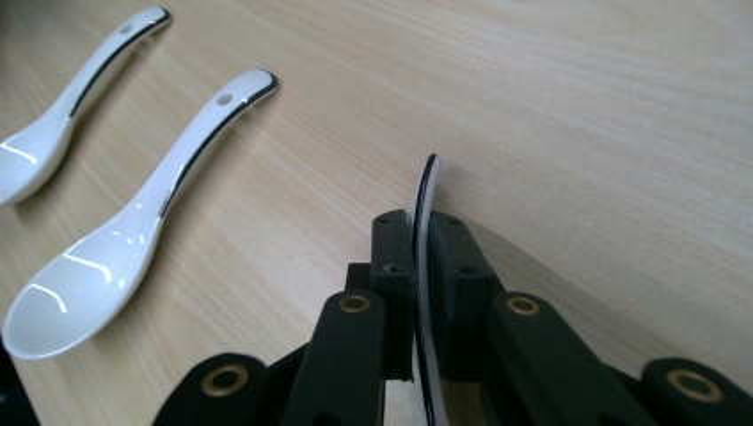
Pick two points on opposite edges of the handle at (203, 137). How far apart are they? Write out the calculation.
True size ≈ 6.9 cm
Opposite edges: (143, 207), (261, 72)
Size in the image = √((261 - 143)² + (207 - 72)²) = 179 px
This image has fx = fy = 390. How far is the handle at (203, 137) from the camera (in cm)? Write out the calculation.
Distance from the camera = focal length × true size / size in the image = 390 × 6.9 / 179 = 15.0 cm
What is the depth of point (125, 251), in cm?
14.3
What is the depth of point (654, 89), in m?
0.10
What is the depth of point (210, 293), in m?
0.14
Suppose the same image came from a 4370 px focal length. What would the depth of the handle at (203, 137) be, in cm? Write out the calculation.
Distance from the camera = focal length × true size / size in the image = 4370 × 6.9 / 179 = 168.5 cm
